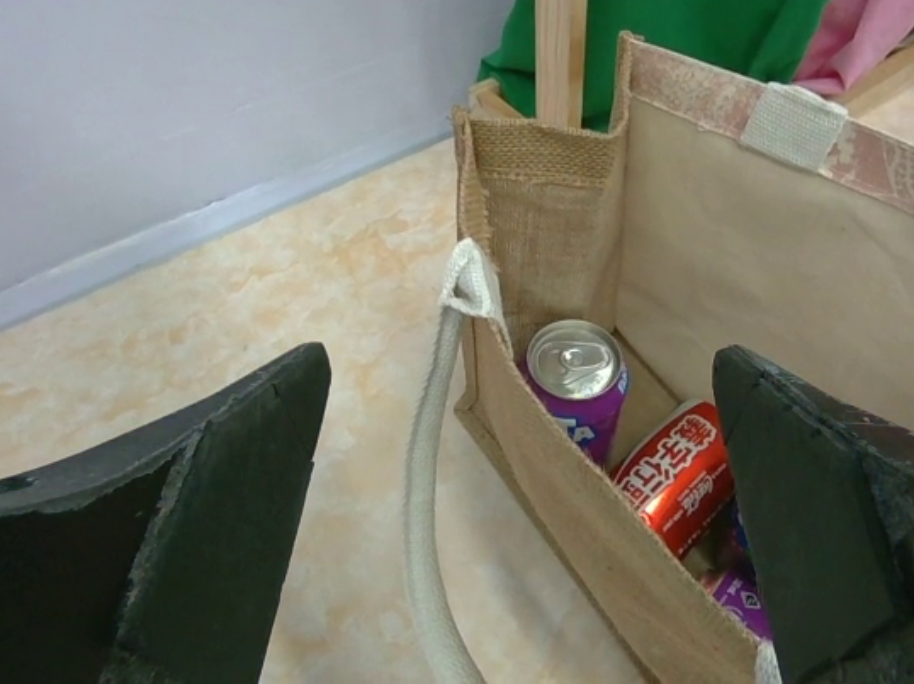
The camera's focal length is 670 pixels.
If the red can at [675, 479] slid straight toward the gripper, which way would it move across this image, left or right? left
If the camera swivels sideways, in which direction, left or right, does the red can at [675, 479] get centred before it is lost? right
